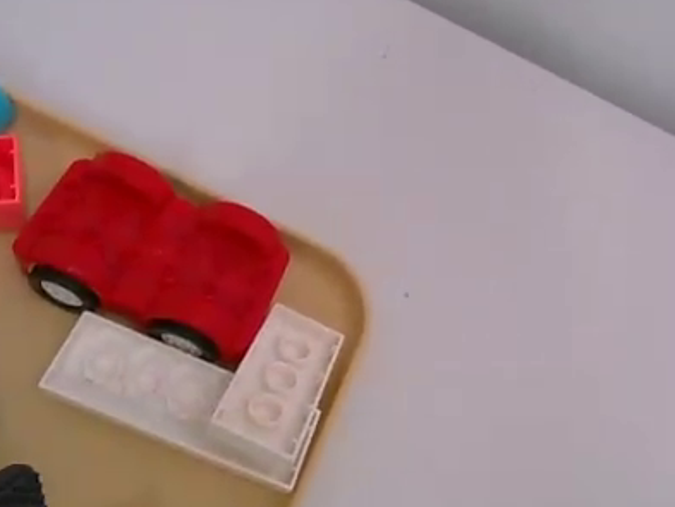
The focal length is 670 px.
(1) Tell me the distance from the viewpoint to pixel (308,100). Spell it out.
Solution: Thirty-five centimetres
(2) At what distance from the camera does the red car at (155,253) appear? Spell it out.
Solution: Twenty-six centimetres
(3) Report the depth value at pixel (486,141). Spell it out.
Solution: Thirty-seven centimetres
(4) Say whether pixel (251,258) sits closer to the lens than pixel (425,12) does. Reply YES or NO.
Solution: YES
